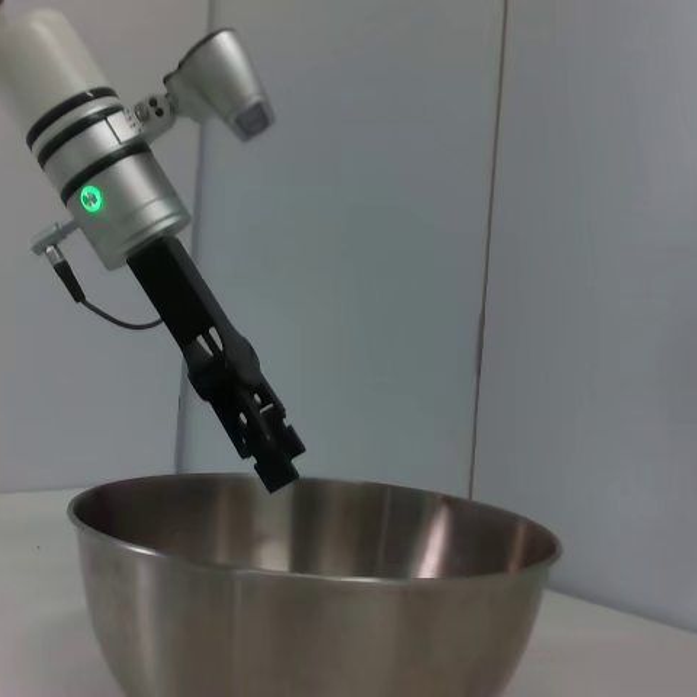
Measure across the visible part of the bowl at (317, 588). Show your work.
Actual size: about 18.3 cm
Edges: (84, 585), (543, 585)
Size in pixels = 543 - 84 = 459 px
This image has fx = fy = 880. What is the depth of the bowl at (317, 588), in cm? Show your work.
Depth = focal length * actual size / size in pixels = 880 * 18.3 / 459 = 35.1 cm
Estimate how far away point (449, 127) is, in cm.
74.4
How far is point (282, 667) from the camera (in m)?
0.333
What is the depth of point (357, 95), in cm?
82.2
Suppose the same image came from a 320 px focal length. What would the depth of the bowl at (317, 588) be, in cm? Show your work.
Depth = focal length * actual size / size in pixels = 320 * 18.3 / 459 = 12.8 cm
